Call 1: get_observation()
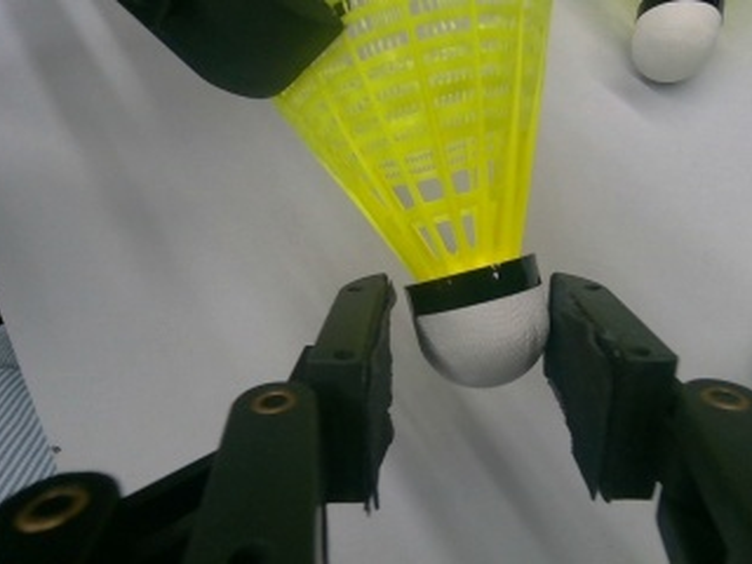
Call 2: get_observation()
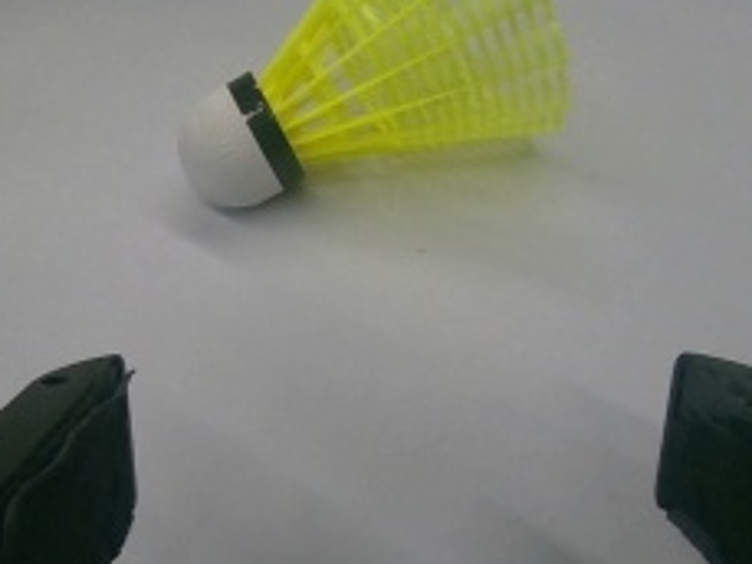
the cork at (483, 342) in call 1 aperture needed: 2.0 cm
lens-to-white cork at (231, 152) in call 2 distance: 15.5 cm
